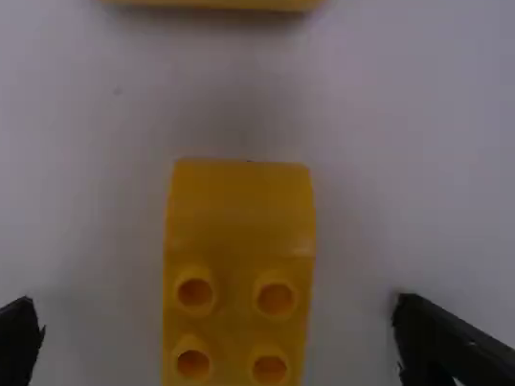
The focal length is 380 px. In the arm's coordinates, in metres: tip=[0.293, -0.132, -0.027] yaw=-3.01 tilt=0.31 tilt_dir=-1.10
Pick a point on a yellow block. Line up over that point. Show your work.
Yellow block: pixel (239, 278)
Where the gripper would land: (218, 316)
Offset right in the image ~ 0.006 m
Offset up in the image ~ 0.017 m
Image right, in the arm's axes = (cos(yaw), sin(yaw)) = (cos(-3.01), sin(-3.01)) = (-0.991, -0.131)
Image up, in the arm's axes = (-sin(yaw), cos(yaw)) = (0.131, -0.991)
Move = offset right * image right + offset up * image up = 0.006 * (-0.991, -0.131) + 0.017 * (0.131, -0.991) = (-0.004, -0.018) m
New position = tip + move = (0.293, -0.132) + (-0.004, -0.018) = (0.289, -0.150) m
Length of the move = sqrt((-0.004)**2 + (-0.018)**2) = 0.018 m
Lined up before the move (within 0.02 m)? 0.018 < 0.02, so yes
